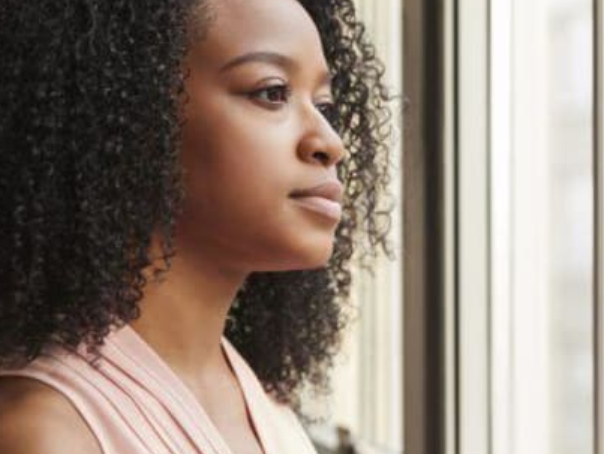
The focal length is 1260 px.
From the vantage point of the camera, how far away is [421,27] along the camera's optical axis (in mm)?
1589

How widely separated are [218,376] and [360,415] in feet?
3.22

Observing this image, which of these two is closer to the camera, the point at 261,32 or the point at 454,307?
the point at 261,32

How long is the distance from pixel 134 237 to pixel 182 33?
169 mm

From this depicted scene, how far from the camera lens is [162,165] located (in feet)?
3.30

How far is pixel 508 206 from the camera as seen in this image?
162cm

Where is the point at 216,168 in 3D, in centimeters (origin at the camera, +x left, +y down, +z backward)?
(7, -5, -100)

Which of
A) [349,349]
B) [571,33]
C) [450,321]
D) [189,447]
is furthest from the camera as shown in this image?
[571,33]

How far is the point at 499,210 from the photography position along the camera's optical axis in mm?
1611

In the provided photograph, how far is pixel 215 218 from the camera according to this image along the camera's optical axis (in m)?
1.01

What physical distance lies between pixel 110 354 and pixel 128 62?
0.23m

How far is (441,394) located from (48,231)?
72cm

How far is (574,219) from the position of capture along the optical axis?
29066 mm

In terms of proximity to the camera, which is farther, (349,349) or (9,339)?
(349,349)

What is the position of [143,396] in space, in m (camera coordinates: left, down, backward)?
(0.12, 0.13, -1.00)

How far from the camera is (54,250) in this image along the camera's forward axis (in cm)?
102

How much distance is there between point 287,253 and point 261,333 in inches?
12.7

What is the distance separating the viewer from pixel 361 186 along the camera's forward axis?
4.31 ft

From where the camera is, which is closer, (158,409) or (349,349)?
(158,409)

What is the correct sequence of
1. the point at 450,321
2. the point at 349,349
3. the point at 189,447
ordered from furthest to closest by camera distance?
the point at 349,349 > the point at 450,321 > the point at 189,447

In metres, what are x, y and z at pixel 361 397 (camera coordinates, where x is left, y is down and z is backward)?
(-0.10, 0.28, -2.07)

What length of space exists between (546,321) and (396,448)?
14.3 inches

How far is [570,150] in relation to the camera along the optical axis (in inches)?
1059
